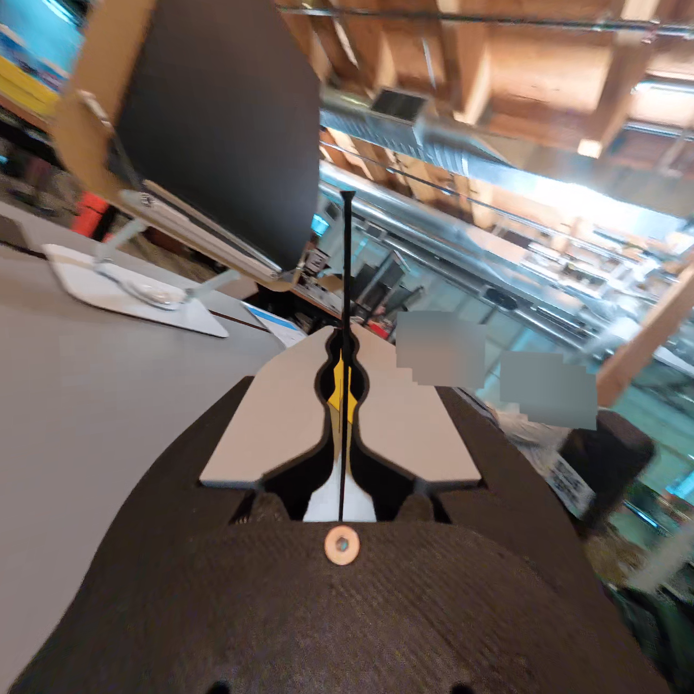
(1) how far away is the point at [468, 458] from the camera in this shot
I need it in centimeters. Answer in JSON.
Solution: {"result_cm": 6.9}
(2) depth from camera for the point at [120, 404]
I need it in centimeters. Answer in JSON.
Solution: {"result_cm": 24.2}
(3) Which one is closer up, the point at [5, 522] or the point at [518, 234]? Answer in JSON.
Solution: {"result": "point at [5, 522]"}
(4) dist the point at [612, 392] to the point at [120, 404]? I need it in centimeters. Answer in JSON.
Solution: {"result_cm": 318.9}
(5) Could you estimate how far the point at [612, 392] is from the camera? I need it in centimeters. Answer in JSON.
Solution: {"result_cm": 237.2}
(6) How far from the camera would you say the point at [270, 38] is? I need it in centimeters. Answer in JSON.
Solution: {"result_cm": 45.6}
